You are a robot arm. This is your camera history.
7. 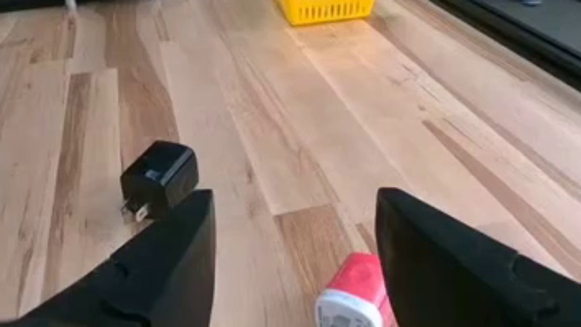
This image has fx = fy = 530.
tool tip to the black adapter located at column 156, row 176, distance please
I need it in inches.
around 8.4 inches
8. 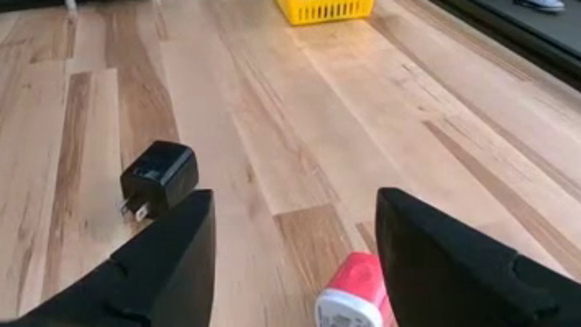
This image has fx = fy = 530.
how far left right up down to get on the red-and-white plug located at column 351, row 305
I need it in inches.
right by 1.2 inches / down by 3.7 inches
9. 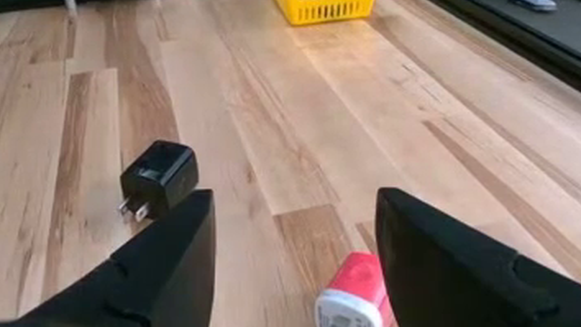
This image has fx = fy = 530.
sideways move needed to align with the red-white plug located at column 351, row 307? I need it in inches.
right by 1.2 inches
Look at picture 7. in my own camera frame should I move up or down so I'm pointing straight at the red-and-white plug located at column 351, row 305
down
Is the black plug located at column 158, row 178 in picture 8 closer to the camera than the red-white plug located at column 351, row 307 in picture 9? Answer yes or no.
no
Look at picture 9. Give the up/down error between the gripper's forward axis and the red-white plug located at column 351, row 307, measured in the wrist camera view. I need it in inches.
down by 3.8 inches
